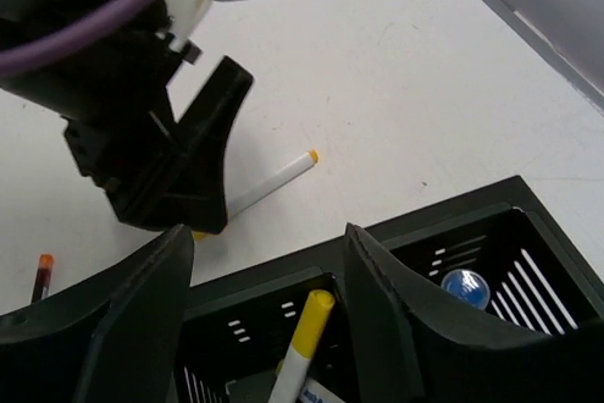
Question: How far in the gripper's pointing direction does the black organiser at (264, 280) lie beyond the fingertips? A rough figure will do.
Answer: 2cm

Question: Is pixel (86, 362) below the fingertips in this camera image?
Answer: yes

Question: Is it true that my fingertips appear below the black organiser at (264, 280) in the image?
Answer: no

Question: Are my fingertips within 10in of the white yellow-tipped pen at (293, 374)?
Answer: yes

